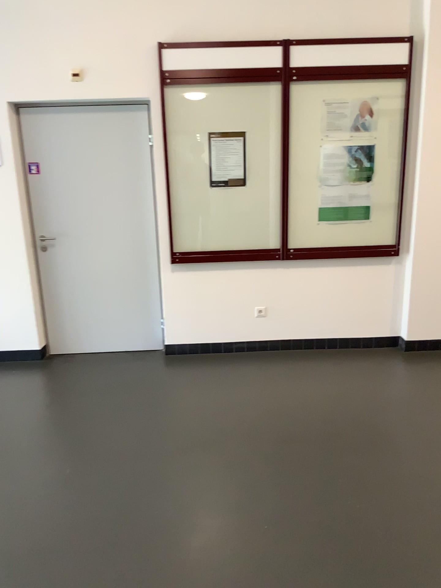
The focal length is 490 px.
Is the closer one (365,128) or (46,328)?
(365,128)

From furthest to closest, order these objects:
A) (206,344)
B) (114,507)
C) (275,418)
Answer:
(206,344) → (275,418) → (114,507)

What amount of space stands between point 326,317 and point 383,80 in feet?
6.15

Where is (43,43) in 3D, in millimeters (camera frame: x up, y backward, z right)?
(1751, -3496, -1263)

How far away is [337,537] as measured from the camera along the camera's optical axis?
2076mm

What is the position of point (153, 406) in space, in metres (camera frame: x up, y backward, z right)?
(-0.79, -3.25, -0.44)

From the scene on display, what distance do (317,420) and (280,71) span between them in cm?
246

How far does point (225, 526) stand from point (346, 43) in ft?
10.7

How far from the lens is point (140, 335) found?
421 centimetres

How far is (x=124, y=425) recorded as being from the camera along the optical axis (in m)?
3.02

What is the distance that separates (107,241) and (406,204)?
2404 mm

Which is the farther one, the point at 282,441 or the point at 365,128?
the point at 365,128

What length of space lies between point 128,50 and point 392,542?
3.44m

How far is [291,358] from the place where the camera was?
13.0 feet

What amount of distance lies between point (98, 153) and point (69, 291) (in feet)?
3.81

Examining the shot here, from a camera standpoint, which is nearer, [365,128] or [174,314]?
[365,128]

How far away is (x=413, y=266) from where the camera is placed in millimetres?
3939

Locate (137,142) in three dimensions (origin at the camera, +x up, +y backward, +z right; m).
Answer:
(1.13, -3.79, -0.64)

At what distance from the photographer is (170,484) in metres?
2.44

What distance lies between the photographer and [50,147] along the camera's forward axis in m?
3.78

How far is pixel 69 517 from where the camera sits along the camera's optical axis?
2238 mm

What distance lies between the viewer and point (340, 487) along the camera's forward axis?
2.38m

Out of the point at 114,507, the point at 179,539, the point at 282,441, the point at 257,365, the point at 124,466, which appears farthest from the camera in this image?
the point at 257,365
